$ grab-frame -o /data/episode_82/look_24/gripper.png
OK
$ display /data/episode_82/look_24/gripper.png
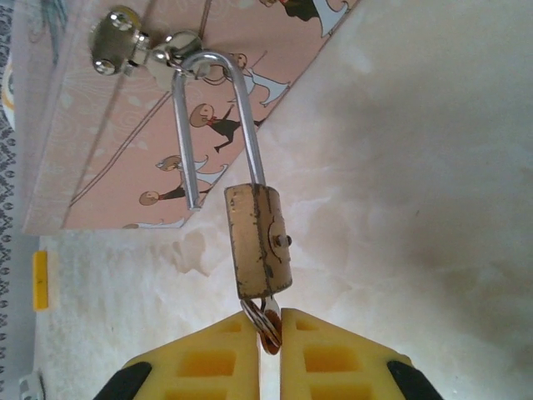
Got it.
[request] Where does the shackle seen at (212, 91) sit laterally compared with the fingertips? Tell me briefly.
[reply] 2.2 centimetres to the left or so.
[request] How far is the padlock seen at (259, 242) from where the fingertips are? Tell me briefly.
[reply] I'd put it at 3.1 centimetres.
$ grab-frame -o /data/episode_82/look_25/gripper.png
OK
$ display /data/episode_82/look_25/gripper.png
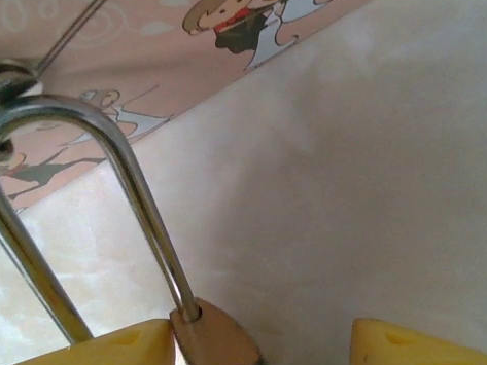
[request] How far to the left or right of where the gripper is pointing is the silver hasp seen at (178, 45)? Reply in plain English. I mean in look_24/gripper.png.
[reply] For the silver hasp seen at (178, 45): 2.8 centimetres to the left.
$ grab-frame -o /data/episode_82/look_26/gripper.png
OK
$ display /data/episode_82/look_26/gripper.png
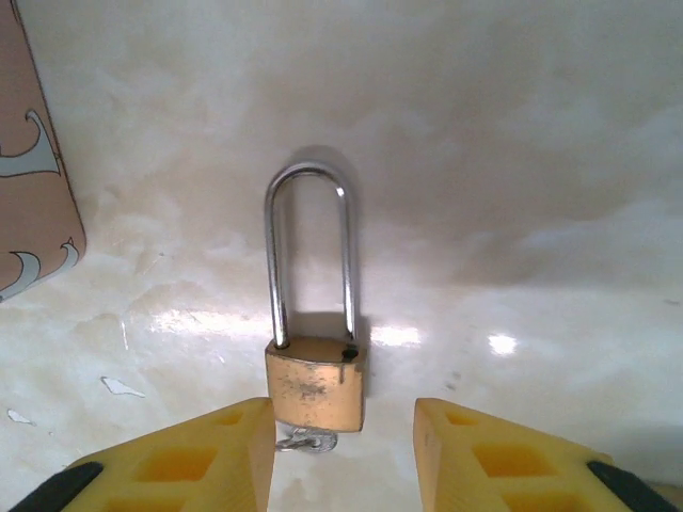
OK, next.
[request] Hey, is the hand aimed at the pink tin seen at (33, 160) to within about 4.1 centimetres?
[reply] no
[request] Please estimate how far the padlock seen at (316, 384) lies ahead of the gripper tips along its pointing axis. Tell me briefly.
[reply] 2.4 centimetres forward.
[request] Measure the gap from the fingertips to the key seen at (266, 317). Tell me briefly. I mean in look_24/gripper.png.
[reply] Estimated at 1.6 centimetres.
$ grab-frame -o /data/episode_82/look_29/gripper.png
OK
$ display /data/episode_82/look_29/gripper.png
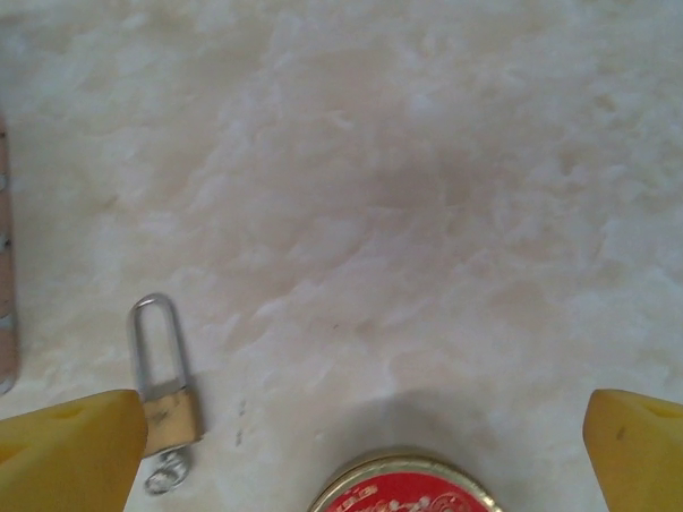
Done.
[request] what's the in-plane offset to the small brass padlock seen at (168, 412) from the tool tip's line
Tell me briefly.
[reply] That's 9.5 centimetres to the left and 9.4 centimetres down.
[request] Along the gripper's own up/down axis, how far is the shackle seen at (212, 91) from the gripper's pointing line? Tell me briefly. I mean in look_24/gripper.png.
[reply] Should be 5.6 centimetres up.
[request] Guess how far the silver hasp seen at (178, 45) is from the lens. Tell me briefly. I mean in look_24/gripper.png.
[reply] Depth: 10.4 centimetres.
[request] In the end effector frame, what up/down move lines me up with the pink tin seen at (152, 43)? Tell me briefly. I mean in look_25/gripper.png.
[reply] Estimate: 6.4 centimetres up.
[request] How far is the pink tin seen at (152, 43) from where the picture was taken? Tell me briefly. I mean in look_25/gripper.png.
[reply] It's about 6.8 centimetres away.
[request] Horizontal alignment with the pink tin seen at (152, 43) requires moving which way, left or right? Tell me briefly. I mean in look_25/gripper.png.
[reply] Left, I think.
